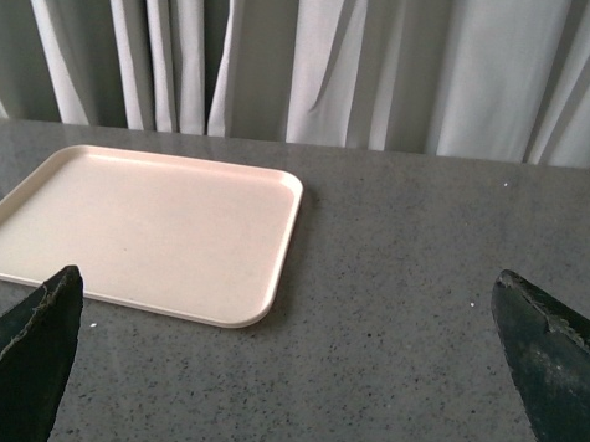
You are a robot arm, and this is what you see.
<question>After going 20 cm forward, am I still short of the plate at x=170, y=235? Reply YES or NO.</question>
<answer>YES</answer>
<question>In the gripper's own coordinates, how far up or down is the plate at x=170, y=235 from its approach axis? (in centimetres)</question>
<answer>23 cm down</answer>
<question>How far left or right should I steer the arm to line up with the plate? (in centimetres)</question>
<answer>8 cm to the left</answer>
